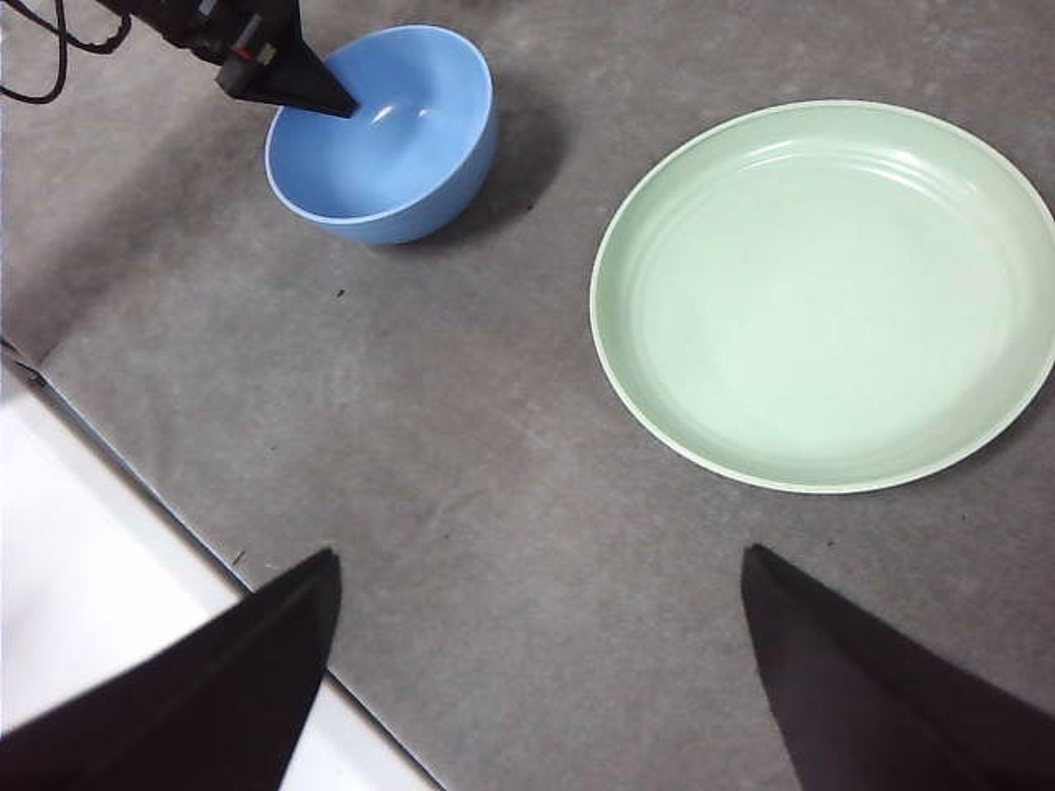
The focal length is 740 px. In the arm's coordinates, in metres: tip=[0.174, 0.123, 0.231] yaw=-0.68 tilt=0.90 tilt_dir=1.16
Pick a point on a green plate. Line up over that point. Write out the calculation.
Green plate: pixel (825, 297)
Going straight down, the gripper lands at: (699, 699)
Gap right in the picture ~ 0.075 m
Gap up in the picture ~ 0.174 m
Picture right, in the arm's axes = (cos(yaw), sin(yaw)) = (cos(-0.68), sin(-0.68)) = (0.778, -0.629)
Picture up, in the arm's axes = (-sin(yaw), cos(yaw)) = (0.629, 0.778)
Move = gap right * picture right + gap up * picture up = 0.075 * (0.778, -0.629) + 0.174 * (0.629, 0.778) = (0.168, 0.088) m
Target = tip + move = (0.174, 0.123) + (0.168, 0.088) = (0.342, 0.211) m
Distance to move = sqrt(0.168**2 + 0.088**2) = 0.190 m
Lined up before moving (within 0.02 m)? 0.190 >= 0.02, so no
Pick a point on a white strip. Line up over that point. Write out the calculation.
White strip: pixel (116, 561)
Going straight down, the gripper lands at: (699, 699)
Gap right in the picture ~ -0.304 m
Gap up in the picture ~ 0.073 m
Picture right, in the arm's axes = (cos(yaw), sin(yaw)) = (cos(-0.68), sin(-0.68)) = (0.778, -0.629)
Picture up, in the arm's axes = (-sin(yaw), cos(yaw)) = (0.629, 0.778)
Move = gap right * picture right + gap up * picture up = -0.304 * (0.778, -0.629) + 0.073 * (0.629, 0.778) = (-0.191, 0.248) m
Target = tip + move = (0.174, 0.123) + (-0.191, 0.248) = (-0.017, 0.371) m
Distance to move = sqrt((-0.191)**2 + 0.248**2) = 0.313 m
Lined up before moving (within 0.02 m)? 0.313 >= 0.02, so no
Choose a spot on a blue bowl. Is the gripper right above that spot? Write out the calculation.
Blue bowl: pixel (386, 142)
Going straight down, the gripper lands at: (699, 699)
Gap right in the picture ~ -0.161 m
Gap up in the picture ~ 0.324 m
Picture right, in the arm's axes = (cos(yaw), sin(yaw)) = (cos(-0.68), sin(-0.68)) = (0.778, -0.629)
Picture up, in the arm's axes = (-sin(yaw), cos(yaw)) = (0.629, 0.778)
Move = gap right * picture right + gap up * picture up = -0.161 * (0.778, -0.629) + 0.324 * (0.629, 0.778) = (0.079, 0.353) m
Target = tip + move = (0.174, 0.123) + (0.079, 0.353) = (0.253, 0.476) m
Distance to move = sqrt(0.079**2 + 0.353**2) = 0.362 m
Lined up (within 0.02 m)? 0.362 >= 0.02, so no
